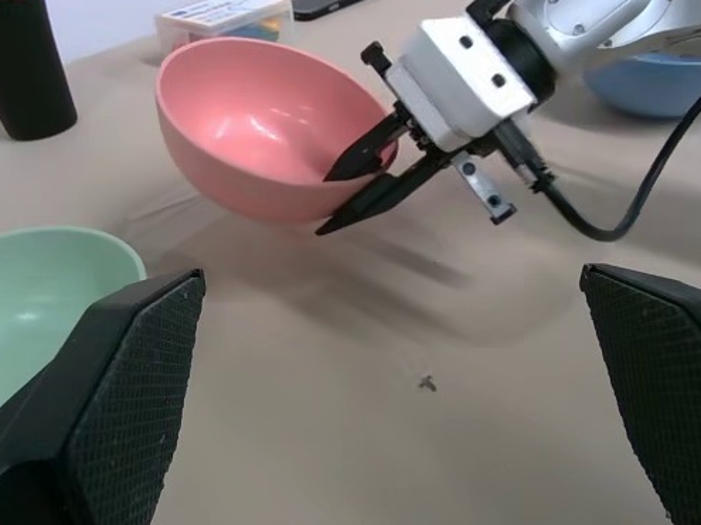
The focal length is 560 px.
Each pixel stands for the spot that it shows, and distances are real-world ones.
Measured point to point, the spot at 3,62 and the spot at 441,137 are 0.424 meters apart.
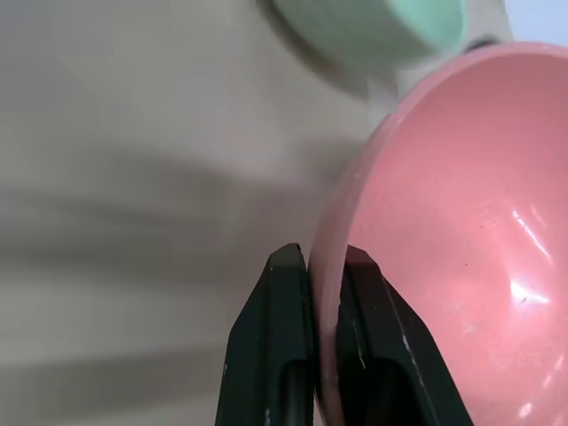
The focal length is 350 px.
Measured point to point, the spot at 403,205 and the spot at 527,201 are 0.059 meters apart.
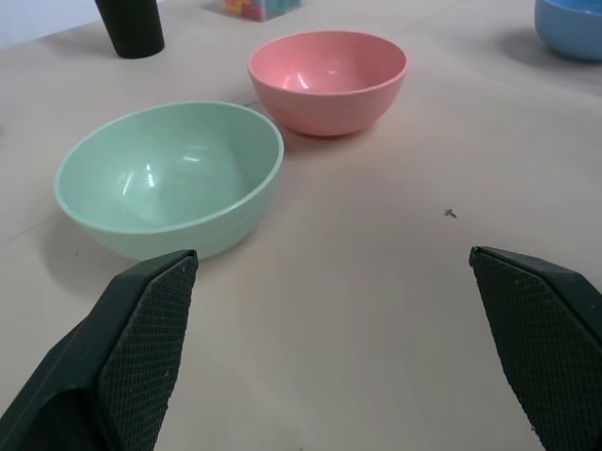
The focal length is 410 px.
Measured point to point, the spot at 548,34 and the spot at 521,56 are 0.035 meters apart.
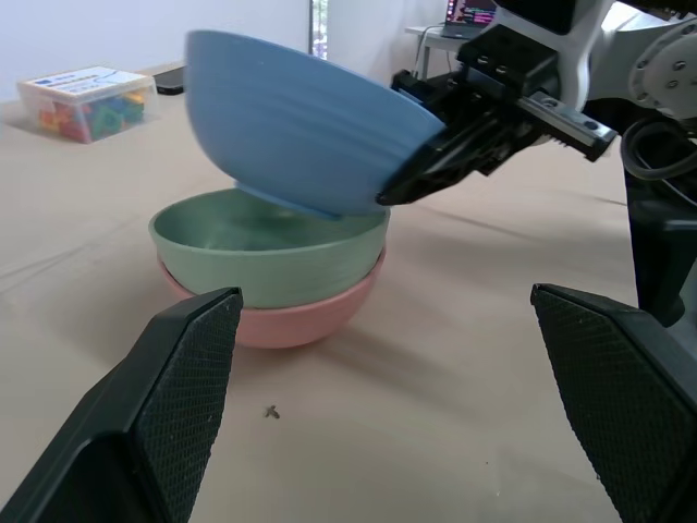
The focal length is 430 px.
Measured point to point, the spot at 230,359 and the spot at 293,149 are 0.123 meters apart.
